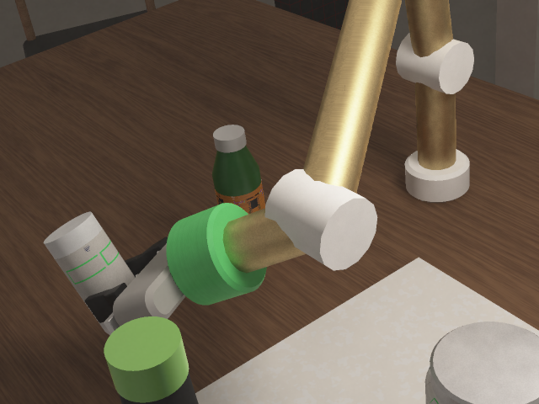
Operator: How much more distant from the viewpoint is the surface at (411, 114) than the surface at (146, 353)? Roughly is fine. Spell it out.
Robot: Twenty-nine inches
Operator: Camera distance of the surface at (272, 274)? Roughly is fine. Spell it out.
Robot: Thirty-three inches
Operator: Depth estimate for the surface at (260, 149), please. Roughly is fine. Spell it out.
Robot: Forty-one inches
Operator: Distance of the surface at (430, 108) from the lens? Roughly is fine. Spell it out.
Robot: Thirty-three inches
Operator: Going by depth from the camera, is the surface at (84, 196) the nearer one relative to the surface at (126, 50)? True or false?
Robot: True
Operator: Quick check: how far is the surface at (430, 108) from the surface at (260, 149)? Roughly is fine. Spell it out.
Robot: Ten inches
